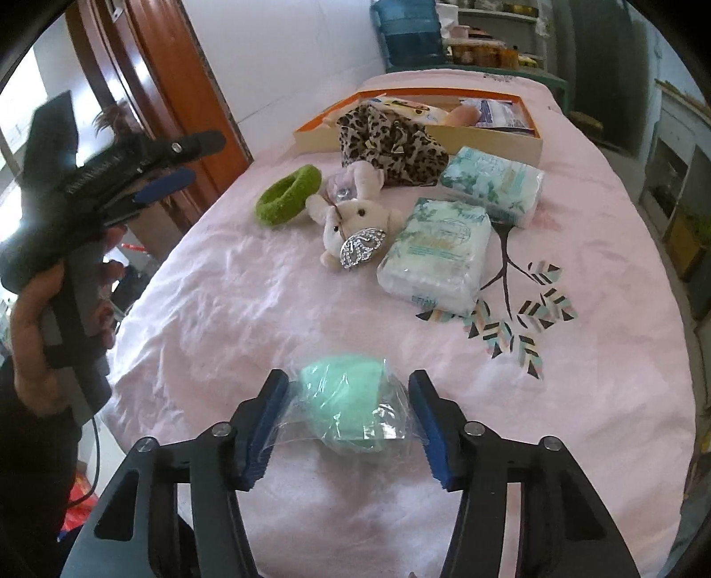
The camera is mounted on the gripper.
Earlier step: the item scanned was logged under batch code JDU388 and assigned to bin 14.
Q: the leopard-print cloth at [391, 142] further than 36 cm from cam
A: no
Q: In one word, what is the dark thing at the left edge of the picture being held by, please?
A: Hand
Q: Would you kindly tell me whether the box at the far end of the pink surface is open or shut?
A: Open at the top
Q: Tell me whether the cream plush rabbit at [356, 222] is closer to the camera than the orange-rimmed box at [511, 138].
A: yes
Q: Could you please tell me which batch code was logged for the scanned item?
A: JDU388
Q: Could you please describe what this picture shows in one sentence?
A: A black two-jawed gripper is around a pale green item in clear plastic on a pink-covered surface, with a plush toy, wrapped packets, a green ring and a shallow box further back, and a hand holding another black device at the left.
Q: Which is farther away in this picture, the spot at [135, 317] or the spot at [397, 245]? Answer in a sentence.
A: I think the spot at [135, 317].
